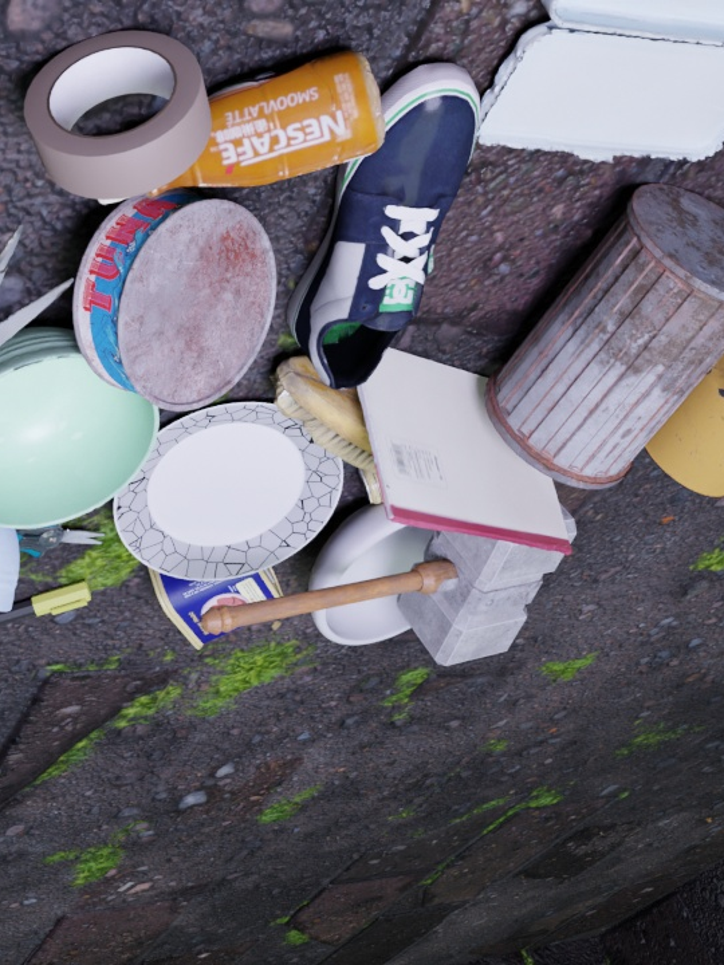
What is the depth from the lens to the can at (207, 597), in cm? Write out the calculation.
Edge pixels: (154, 592), (282, 592)
Real span parallel to the image plane ≈ 11.6 cm
Span in pixels = 282 - 154 = 128 px
Focal length ≈ 1230 px
Distance = focal length * real span / span in pixels = 1230 * 11.6 / 128 = 111.5 cm
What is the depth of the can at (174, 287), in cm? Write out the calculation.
Edge pixels: (177, 190), (177, 412)
Real span parallel to the image plane ≈ 13.6 cm
Span in pixels = 412 - 190 = 222 px
Distance = focal length * real span / span in pixels = 1230 * 13.6 / 222 = 75.4 cm
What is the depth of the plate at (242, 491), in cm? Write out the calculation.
Edge pixels: (113, 498), (340, 498)
Real span parallel to the image plane ≈ 18.4 cm
Span in pixels = 340 - 113 = 227 px
Distance = focal length * real span / span in pixels = 1230 * 18.4 / 227 = 99.7 cm
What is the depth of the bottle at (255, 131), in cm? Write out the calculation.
Edge pixels: (153, 190), (382, 114)
Real span parallel to the image plane ≈ 13.7 cm
Span in pixels = sqrt((382 - 153)^2 + (190 - 114)^2) = 241 px
Distance = focal length * real span / span in pixels = 1230 * 13.7 / 241 = 69.9 cm
